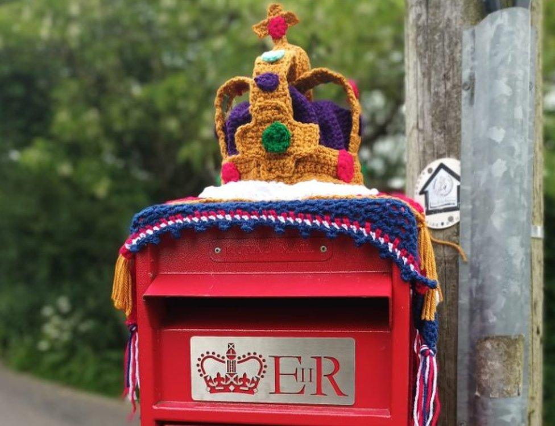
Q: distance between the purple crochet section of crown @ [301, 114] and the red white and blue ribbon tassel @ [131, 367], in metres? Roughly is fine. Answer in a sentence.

A straight line from the purple crochet section of crown @ [301, 114] to the red white and blue ribbon tassel @ [131, 367] would be 0.32 metres long.

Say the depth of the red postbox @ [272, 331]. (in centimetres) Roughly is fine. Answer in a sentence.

In camera coordinates, the red postbox @ [272, 331] has a depth of 79 centimetres.

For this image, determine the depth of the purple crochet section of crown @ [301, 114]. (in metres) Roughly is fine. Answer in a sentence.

The camera sees the purple crochet section of crown @ [301, 114] at a depth of 0.85 metres.

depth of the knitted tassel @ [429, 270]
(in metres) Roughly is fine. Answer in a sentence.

The distance from the camera to the knitted tassel @ [429, 270] is 0.77 metres.

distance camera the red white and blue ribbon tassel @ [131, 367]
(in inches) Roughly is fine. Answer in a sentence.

The red white and blue ribbon tassel @ [131, 367] lies at roughly 33 inches from the camera.

